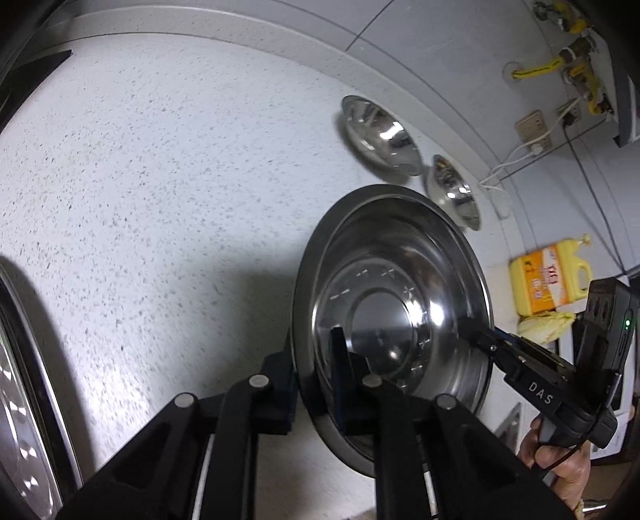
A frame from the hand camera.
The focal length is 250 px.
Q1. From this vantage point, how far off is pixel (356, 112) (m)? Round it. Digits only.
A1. 0.25

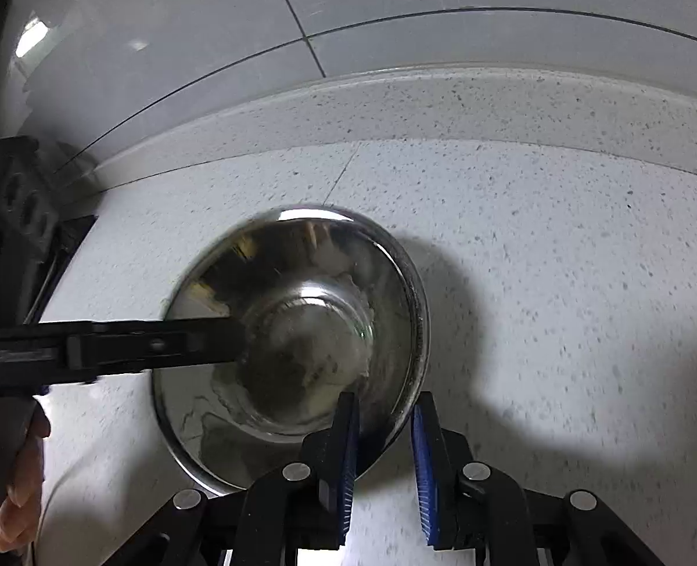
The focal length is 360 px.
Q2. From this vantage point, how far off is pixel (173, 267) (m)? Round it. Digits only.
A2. 0.27

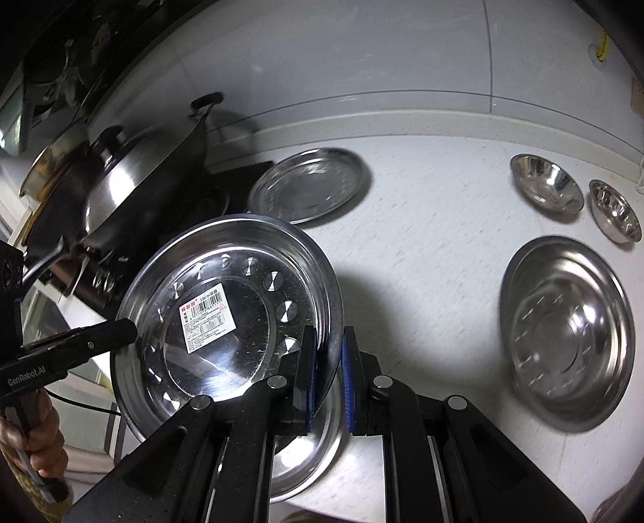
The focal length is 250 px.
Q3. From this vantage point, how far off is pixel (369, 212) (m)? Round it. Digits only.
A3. 0.31

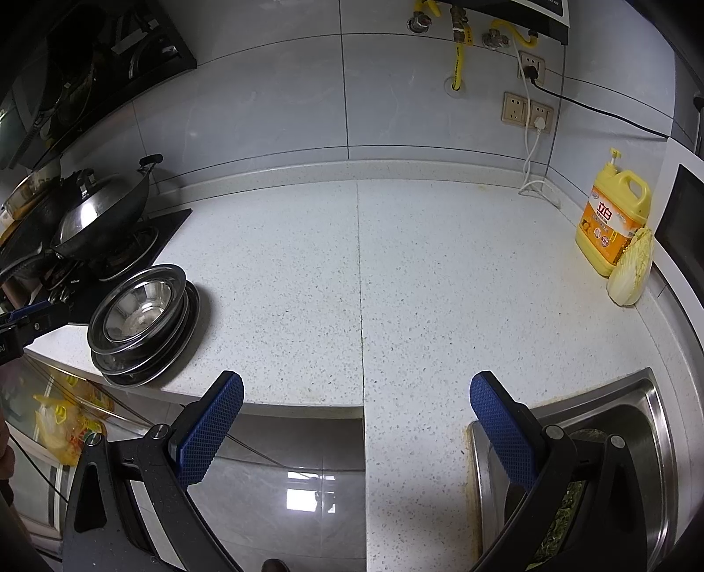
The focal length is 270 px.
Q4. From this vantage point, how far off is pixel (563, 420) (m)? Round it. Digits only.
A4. 0.21

